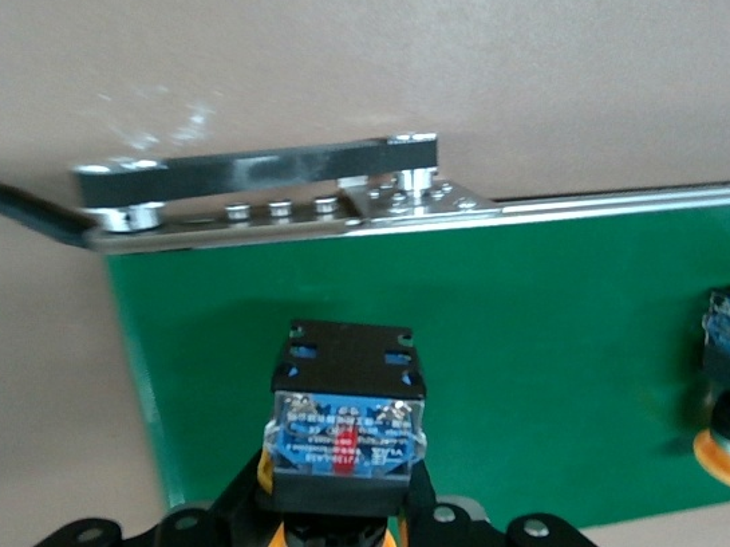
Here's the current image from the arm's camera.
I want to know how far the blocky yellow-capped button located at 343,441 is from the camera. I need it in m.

About 0.12 metres.

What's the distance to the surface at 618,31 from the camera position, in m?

About 0.23 metres.

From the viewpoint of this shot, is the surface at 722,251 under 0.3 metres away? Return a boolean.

True

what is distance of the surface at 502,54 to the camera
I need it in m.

About 0.23 metres.

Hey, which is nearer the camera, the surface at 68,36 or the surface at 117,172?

The surface at 117,172.

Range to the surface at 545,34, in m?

About 0.23 metres.

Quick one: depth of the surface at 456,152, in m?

About 0.24 metres.

